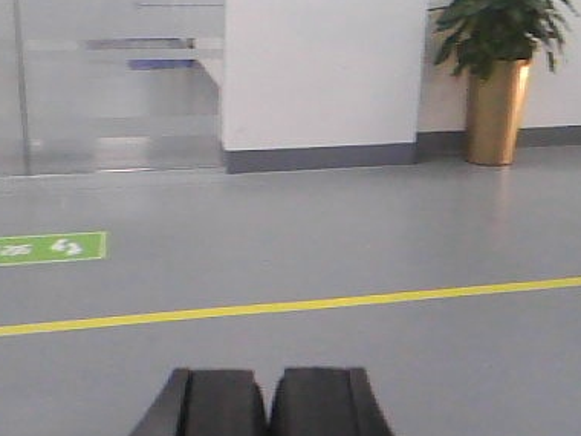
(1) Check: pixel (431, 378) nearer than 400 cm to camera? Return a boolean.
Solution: True
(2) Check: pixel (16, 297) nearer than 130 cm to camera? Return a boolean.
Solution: False
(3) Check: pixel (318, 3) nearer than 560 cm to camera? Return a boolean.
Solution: True
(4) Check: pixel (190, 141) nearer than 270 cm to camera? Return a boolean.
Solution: False
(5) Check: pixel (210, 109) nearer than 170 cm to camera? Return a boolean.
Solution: False
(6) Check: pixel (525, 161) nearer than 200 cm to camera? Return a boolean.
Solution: False
